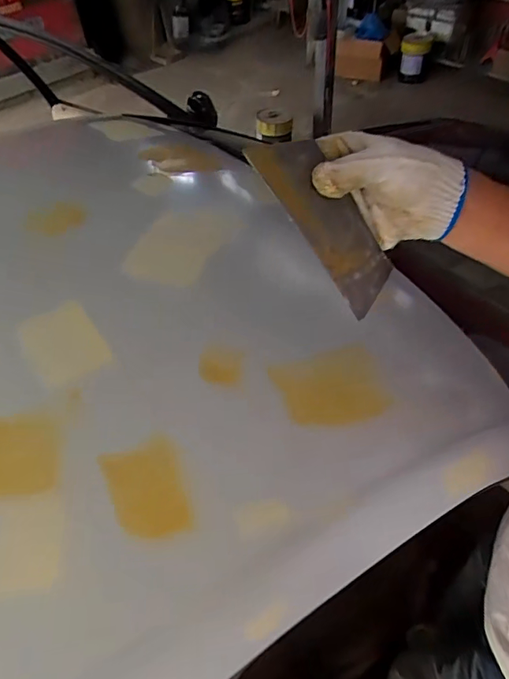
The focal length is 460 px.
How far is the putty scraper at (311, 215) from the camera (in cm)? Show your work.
Edges: (255, 142), (370, 309)
True size ≈ 15.0 cm
Apparent size = sqrt((370 - 255)^2 + (309 - 142)^2) = 203 px
Depth = focal length * true size / apparent size = 460 * 15.0 / 203 = 34.0 cm
